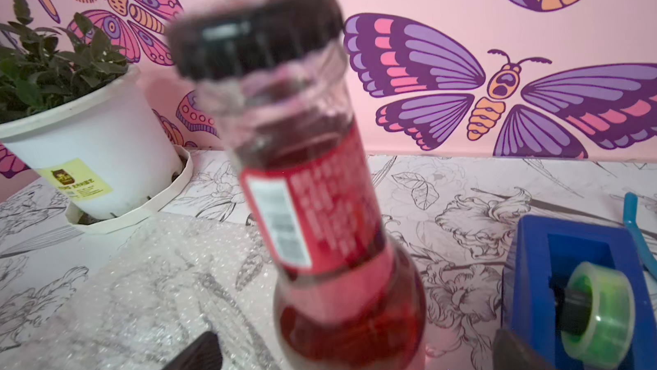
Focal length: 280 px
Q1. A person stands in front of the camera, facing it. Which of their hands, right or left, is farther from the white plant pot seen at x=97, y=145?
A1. left

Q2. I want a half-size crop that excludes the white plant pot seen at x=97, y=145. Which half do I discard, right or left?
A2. left

